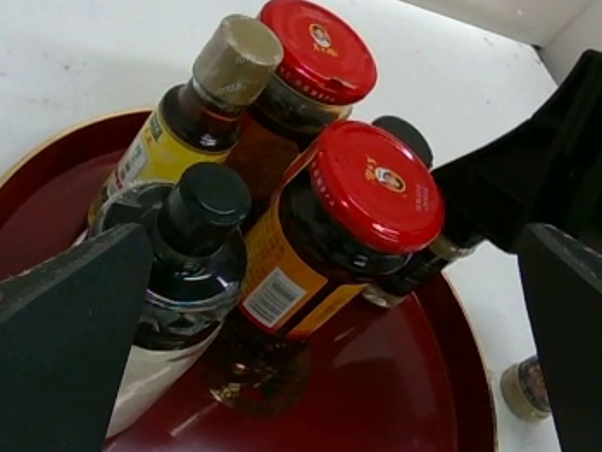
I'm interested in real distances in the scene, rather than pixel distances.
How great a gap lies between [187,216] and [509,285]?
380 millimetres

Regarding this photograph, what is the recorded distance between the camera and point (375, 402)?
1.291 feet

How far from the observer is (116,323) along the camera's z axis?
13.7 cm

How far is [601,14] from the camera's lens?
849 millimetres

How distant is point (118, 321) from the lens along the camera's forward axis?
13.8 centimetres

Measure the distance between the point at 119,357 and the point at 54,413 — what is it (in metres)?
0.029

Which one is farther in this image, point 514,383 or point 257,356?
point 514,383

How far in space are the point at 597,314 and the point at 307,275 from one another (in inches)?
7.73

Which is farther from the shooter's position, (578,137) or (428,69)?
(428,69)

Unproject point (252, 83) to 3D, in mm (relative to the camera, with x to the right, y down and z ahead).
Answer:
(-19, -56, 264)

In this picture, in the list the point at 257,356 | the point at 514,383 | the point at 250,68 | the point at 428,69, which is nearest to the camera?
the point at 250,68

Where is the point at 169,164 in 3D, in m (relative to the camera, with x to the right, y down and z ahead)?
(-0.055, -0.027, 0.292)

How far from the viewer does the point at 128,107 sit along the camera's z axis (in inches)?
16.70

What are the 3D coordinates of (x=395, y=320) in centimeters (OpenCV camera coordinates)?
(6.2, 6.0, 43.9)

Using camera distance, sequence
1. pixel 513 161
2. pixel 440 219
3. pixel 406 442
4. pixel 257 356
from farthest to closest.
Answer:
pixel 406 442
pixel 257 356
pixel 513 161
pixel 440 219

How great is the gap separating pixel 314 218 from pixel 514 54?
2.097 feet

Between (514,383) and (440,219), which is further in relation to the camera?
(514,383)

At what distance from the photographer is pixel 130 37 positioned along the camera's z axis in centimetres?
46.3

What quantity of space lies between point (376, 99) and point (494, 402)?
28.6cm

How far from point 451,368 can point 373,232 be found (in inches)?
7.89

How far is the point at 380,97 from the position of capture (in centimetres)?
59.1

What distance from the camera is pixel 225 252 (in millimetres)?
240

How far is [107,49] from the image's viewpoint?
1.459 feet
